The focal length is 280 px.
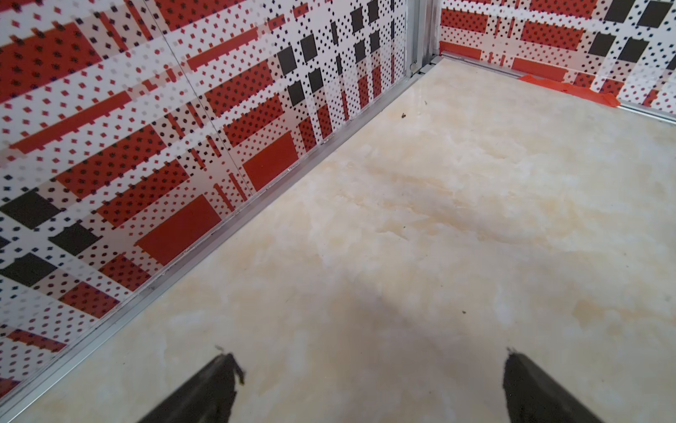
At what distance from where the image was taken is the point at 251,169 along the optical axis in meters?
0.330

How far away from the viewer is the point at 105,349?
0.216 meters

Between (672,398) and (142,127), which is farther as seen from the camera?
(142,127)

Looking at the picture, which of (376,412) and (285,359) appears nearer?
(376,412)

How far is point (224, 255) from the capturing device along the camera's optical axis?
0.806 ft

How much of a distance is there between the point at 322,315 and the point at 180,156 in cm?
18.5

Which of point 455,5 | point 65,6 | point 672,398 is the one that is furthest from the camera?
point 455,5

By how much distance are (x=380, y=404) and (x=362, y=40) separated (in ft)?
1.197

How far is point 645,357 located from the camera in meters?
0.149

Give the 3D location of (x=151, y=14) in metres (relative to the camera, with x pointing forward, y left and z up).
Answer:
(0.211, 0.127, 0.127)

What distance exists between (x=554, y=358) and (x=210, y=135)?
1.032 feet

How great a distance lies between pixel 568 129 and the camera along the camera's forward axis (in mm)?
266

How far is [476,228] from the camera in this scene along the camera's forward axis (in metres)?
0.220

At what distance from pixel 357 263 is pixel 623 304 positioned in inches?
7.14

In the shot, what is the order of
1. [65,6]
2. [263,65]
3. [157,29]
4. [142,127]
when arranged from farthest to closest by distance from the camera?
[263,65]
[142,127]
[157,29]
[65,6]

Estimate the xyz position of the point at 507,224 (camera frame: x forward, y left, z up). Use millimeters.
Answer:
(217, -139, -10)

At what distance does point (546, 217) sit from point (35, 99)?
36.0 cm

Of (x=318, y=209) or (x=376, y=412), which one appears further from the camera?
(x=318, y=209)

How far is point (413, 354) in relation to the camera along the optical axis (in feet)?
0.575

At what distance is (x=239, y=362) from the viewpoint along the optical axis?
0.193 meters

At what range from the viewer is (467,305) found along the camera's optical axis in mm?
186

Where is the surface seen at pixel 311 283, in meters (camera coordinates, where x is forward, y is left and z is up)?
(0.217, 0.018, -0.051)

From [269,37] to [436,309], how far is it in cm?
26.7
